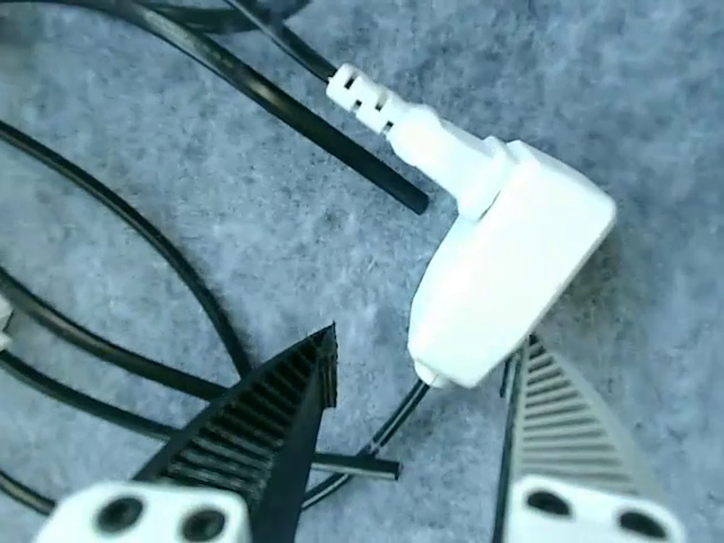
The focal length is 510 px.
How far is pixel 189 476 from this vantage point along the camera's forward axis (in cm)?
8.3

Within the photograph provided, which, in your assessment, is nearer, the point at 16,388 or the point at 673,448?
the point at 673,448

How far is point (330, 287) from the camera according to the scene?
0.14 meters

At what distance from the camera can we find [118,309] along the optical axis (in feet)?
0.49

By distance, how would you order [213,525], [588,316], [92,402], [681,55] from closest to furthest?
[213,525] < [681,55] < [588,316] < [92,402]

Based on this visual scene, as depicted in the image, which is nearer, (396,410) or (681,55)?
(681,55)

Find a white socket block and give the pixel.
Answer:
(510, 273)

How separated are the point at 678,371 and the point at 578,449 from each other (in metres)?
0.05

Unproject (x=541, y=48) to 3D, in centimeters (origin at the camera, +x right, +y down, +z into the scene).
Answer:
(3.8, -4.7, 10.8)

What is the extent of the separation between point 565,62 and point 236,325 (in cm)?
10.4

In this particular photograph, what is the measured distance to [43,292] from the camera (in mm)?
154

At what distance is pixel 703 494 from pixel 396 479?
0.08 metres

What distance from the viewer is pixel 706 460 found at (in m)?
0.13

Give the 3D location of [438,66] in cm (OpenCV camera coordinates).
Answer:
(1.7, -4.5, 11.3)

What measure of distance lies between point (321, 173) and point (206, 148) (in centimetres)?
3.0

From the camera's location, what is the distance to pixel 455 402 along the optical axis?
13.8 centimetres

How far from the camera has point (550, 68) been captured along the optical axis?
0.11 metres

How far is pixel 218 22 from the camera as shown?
118 mm
